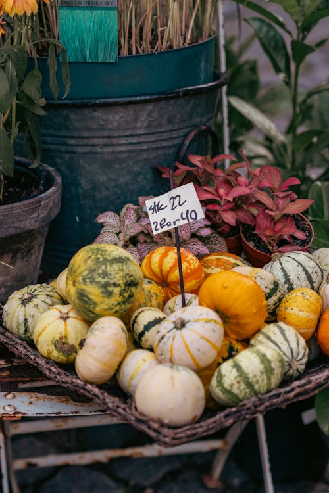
Roughly how long would you say the dark plastic plant pot @ <137, 73> is, in cm? Format: JSON
=> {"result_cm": 27}
What's the biggest dimension of the terracotta pot @ <266, 257>, in cm? Format: JSON
=> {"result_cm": 11}
which one is more distant the white pumpkin @ <170, 395> or the terracotta pot @ <266, 257>
Format: JSON
=> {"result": "terracotta pot"}
